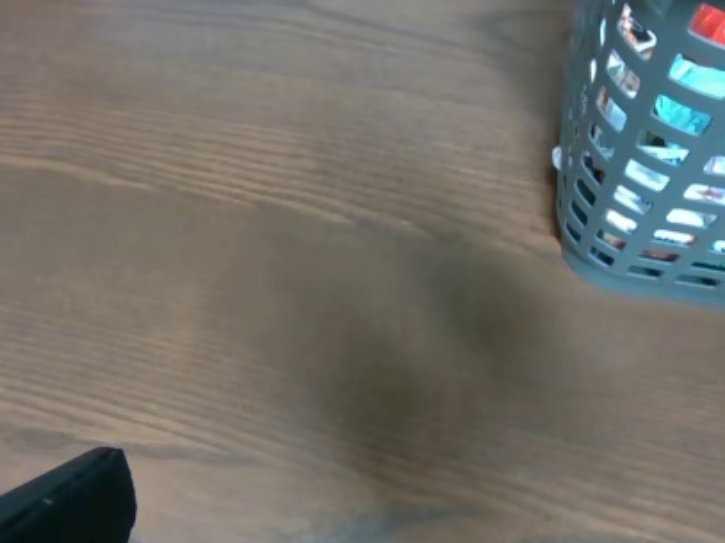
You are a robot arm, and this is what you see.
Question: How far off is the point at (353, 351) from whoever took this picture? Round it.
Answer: Around 39 cm.

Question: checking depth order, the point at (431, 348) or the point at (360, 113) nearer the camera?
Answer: The closer one is the point at (431, 348).

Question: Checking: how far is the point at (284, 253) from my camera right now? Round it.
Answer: Around 43 cm.

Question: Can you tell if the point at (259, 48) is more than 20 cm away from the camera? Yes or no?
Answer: Yes.

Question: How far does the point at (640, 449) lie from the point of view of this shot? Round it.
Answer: That's 35 cm.

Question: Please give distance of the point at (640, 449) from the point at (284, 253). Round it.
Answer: My estimate is 27 cm.

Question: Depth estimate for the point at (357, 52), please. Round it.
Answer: Close to 53 cm.

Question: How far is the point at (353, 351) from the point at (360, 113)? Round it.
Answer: About 22 cm.

